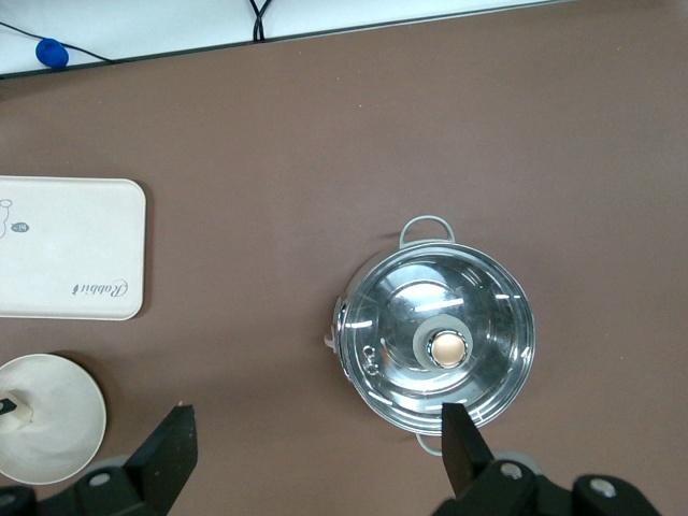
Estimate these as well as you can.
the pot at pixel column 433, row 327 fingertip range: 0.339 meters
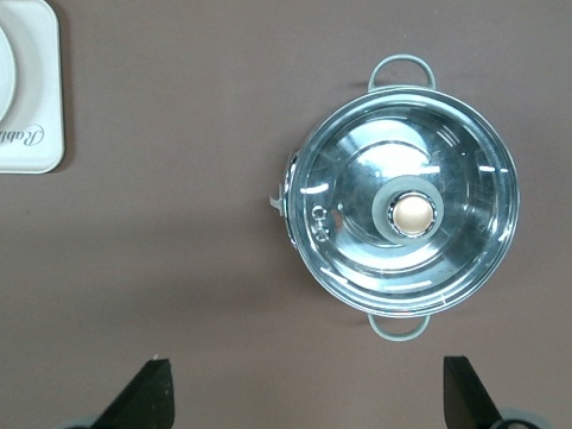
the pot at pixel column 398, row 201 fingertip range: 0.276 meters
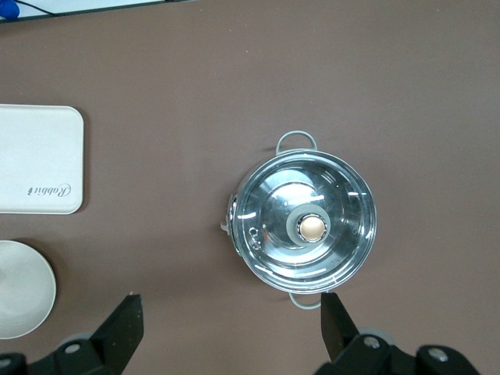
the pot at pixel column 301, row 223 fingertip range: 0.305 meters
